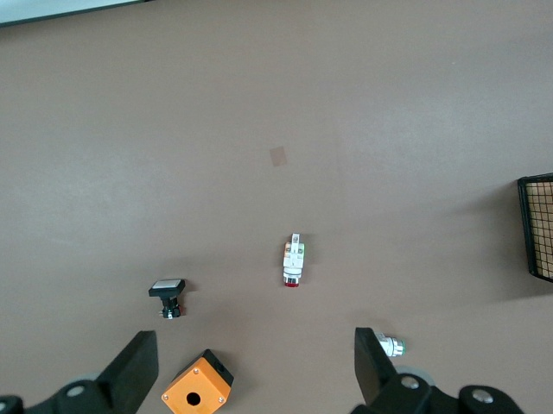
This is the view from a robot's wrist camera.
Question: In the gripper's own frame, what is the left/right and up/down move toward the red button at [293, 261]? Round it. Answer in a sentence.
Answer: In the gripper's frame, pointing the fingers straight at the red button at [293, 261] calls for a shift of 3 cm to the right and 5 cm down.

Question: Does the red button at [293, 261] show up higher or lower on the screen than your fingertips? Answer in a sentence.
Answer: In the camera image, the red button at [293, 261] appears higher than the fingertips.

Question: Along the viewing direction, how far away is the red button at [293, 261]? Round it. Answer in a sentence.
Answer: The camera is 51 cm from the red button at [293, 261].

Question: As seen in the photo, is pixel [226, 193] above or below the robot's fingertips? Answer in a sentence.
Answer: Pixel [226, 193] appears above the robot's fingertips in the photo.

